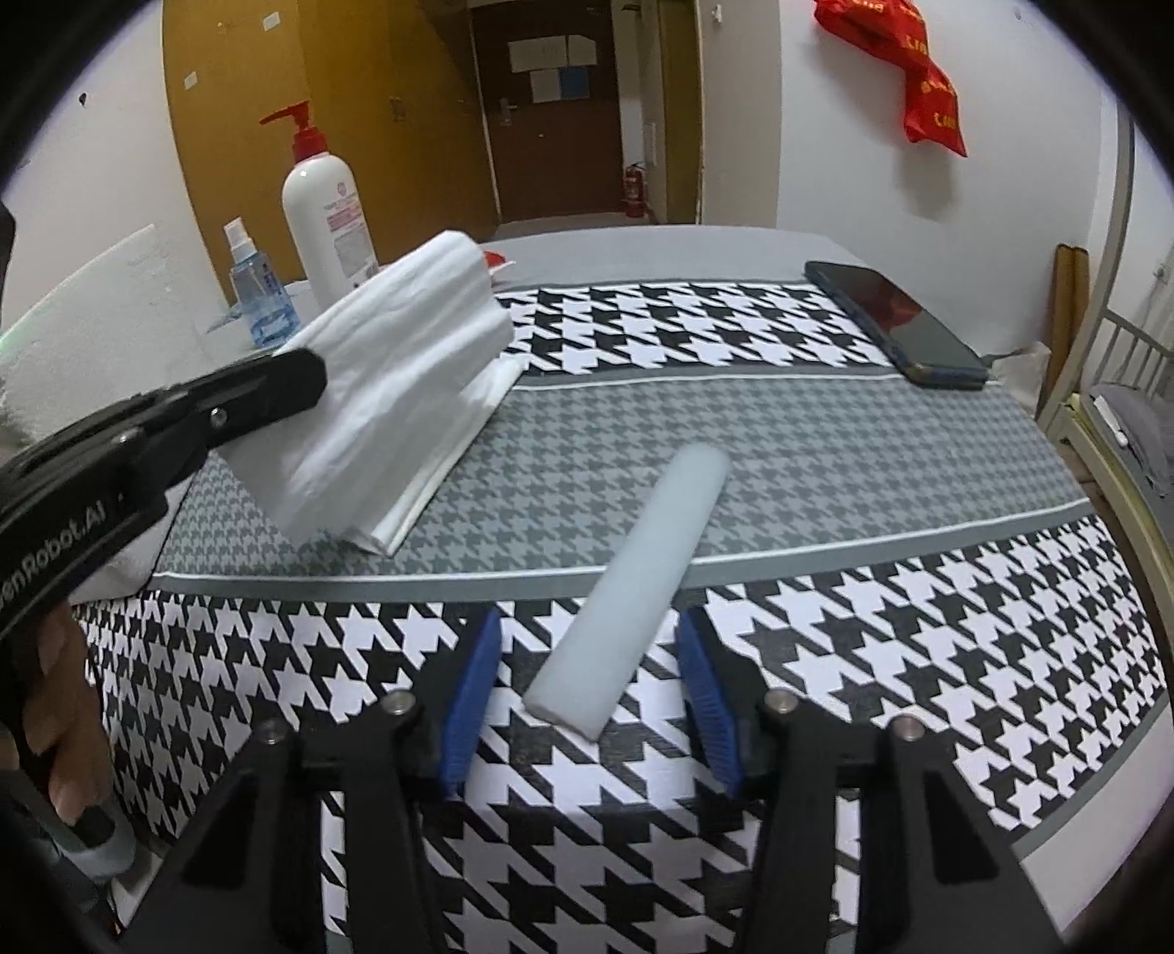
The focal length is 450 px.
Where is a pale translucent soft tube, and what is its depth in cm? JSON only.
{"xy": [577, 690], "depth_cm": 11.1}
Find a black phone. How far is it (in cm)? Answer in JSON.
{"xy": [927, 352], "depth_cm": 20.5}
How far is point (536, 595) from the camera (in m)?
0.142
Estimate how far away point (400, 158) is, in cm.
135.4
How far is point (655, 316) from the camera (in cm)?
26.0
